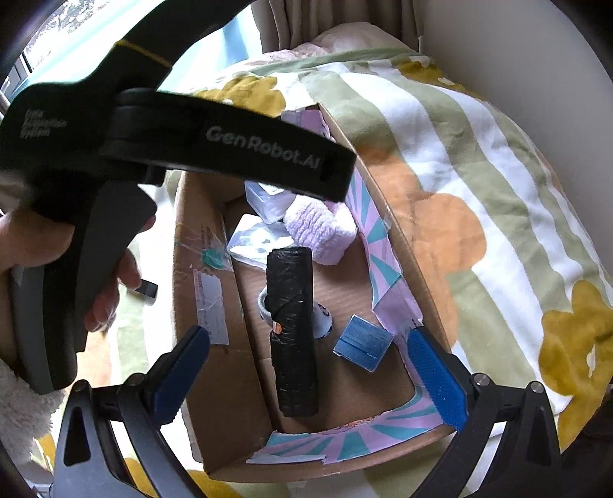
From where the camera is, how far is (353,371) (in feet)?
0.61

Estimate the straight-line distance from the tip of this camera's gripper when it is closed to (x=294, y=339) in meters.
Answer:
0.05

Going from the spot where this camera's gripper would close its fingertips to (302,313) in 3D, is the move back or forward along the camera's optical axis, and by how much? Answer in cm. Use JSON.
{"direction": "forward", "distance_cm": 4.4}

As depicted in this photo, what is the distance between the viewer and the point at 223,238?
0.25m

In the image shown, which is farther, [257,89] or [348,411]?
[257,89]

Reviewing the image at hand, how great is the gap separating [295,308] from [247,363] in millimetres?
71

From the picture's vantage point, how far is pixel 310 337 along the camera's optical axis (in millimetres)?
175

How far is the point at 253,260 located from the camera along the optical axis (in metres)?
0.25

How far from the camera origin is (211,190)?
0.860 feet

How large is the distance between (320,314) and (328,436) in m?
0.10

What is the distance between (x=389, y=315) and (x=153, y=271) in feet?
0.97

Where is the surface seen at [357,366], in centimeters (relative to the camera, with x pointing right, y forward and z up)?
(4.5, 18.8, -9.2)

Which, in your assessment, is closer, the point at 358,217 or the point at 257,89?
the point at 358,217

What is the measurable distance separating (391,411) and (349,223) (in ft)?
0.56

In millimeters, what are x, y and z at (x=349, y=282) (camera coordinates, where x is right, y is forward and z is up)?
(42, 222, -20)

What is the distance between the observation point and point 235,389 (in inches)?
6.25

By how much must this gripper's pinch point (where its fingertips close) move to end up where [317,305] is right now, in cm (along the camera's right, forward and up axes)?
(0.8, 6.7, -0.1)

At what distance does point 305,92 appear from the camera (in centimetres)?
32.1

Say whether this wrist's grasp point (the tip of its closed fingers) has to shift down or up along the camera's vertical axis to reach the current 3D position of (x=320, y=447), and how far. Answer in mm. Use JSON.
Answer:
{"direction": "down", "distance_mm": 87}

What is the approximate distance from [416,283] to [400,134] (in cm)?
23.7

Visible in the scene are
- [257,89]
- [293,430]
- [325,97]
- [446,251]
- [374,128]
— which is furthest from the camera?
[257,89]

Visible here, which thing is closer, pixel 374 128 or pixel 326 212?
pixel 326 212

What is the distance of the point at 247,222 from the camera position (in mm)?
254

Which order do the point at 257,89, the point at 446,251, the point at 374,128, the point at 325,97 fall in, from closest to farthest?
the point at 446,251, the point at 374,128, the point at 325,97, the point at 257,89

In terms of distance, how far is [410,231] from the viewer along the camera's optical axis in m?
0.24

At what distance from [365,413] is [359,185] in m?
0.19

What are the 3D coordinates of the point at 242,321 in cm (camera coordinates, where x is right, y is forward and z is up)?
(-6.0, 21.0, -5.7)
